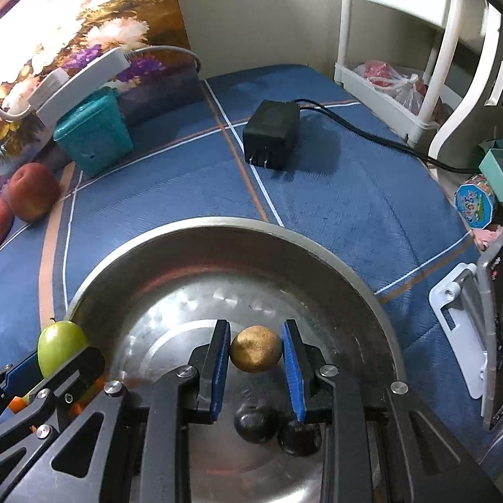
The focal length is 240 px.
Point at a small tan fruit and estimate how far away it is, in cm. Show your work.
Position in the image: (257, 346)
Edges: (235, 366), (276, 334)
Size in the image = √((276 − 235)² + (366 − 334)²) = 52 px
True size ≈ 2.5 cm
Distance from the camera = focal length × true size / size in the image = 240 × 2.5 / 52 = 11.5 cm
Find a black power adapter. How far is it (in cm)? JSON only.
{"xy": [270, 133], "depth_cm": 16.8}
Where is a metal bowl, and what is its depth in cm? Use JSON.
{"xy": [152, 303], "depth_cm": 16.2}
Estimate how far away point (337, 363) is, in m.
0.136
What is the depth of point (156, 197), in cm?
19.9
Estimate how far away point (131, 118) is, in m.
0.249
